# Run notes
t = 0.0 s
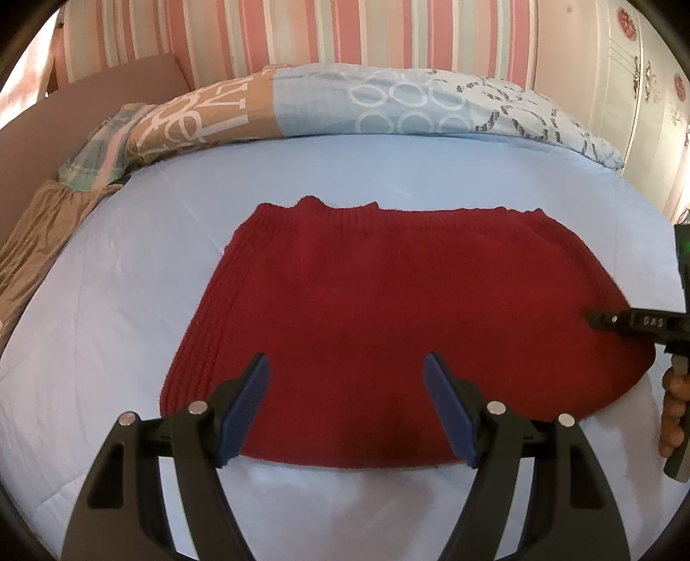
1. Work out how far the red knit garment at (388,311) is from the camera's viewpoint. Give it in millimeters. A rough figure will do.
Approx. 209 millimetres
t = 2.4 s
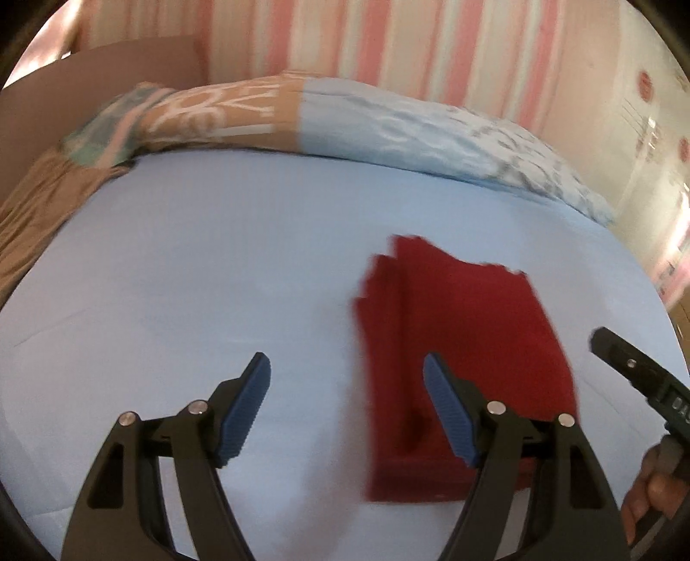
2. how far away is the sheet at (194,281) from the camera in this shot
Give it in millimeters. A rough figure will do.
Approx. 298 millimetres
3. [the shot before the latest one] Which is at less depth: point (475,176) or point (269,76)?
Point (475,176)
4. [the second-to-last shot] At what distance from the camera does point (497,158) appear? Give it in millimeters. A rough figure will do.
Approx. 477 millimetres
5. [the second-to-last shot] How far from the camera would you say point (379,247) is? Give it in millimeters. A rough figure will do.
Approx. 262 millimetres
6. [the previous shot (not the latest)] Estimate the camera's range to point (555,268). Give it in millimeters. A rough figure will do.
Approx. 230 millimetres
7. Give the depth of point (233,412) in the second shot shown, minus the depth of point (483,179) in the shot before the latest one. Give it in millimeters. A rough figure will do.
-328 millimetres
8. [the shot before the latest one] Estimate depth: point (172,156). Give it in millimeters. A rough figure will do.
Approx. 660 millimetres
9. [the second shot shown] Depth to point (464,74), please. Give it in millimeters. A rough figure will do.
Approx. 1080 millimetres
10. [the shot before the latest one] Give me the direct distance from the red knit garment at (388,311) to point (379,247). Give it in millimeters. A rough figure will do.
Approx. 79 millimetres
